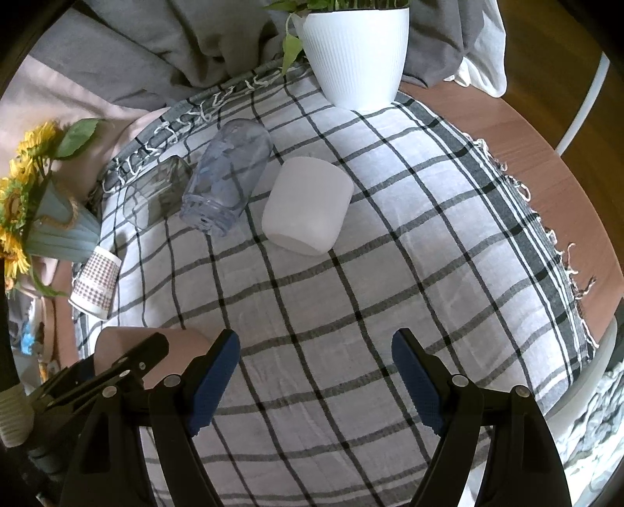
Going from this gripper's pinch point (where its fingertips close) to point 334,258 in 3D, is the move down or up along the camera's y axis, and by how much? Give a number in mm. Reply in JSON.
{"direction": "up", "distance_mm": 45}

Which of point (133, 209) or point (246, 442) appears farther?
point (133, 209)

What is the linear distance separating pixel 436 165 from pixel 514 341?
0.647 feet

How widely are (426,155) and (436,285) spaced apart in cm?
14.8

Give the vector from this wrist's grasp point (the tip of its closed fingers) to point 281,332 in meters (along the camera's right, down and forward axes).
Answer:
(-0.031, 0.020, 0.073)

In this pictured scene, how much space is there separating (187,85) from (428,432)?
0.56 m

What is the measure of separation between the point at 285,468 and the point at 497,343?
222mm

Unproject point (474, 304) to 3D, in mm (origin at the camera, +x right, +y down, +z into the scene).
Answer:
(139, 31, 176)

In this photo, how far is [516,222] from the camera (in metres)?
0.19

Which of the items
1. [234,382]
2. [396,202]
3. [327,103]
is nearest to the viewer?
[234,382]

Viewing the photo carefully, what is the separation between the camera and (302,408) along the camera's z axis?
0.18 meters

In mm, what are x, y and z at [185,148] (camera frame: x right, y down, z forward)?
(-212, -194, 313)

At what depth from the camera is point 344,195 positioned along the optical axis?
0.598 feet

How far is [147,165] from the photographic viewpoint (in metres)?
0.33

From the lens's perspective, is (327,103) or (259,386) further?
(327,103)

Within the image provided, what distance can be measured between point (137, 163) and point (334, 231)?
0.41 m

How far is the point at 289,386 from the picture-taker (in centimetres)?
18.7

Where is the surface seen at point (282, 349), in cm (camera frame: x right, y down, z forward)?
(-2.8, 7.0, 19.8)

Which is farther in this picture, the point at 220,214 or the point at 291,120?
the point at 291,120

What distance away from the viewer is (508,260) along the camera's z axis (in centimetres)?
17.8

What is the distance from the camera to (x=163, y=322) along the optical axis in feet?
0.75

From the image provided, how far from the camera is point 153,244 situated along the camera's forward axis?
26.8 cm

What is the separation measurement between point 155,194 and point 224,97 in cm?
21.5

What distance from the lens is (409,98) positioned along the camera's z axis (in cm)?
25.8

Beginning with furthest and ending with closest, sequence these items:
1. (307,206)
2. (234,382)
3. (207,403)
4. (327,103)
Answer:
(327,103), (234,382), (307,206), (207,403)

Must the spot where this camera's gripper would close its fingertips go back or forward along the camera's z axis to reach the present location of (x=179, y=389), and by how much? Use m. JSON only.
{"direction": "back", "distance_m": 0.065}

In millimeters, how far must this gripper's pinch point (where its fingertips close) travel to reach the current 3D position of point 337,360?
72
